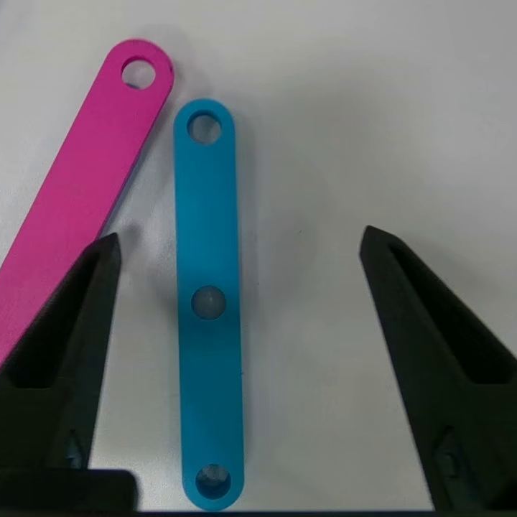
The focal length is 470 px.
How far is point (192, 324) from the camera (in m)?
0.133
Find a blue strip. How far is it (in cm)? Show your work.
Pixel: (203, 162)
Endpoints: (178, 305), (239, 304)
Span in the image = √((239 - 178)² + (305 - 304)²) = 61 px
Actual span ≈ 1.7 cm
Distance = focal length · actual span / span in the image = 470 · 1.7 / 61 = 13.1 cm
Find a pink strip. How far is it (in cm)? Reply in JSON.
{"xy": [120, 110], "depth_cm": 12.9}
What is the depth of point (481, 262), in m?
0.146
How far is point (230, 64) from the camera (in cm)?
14.4
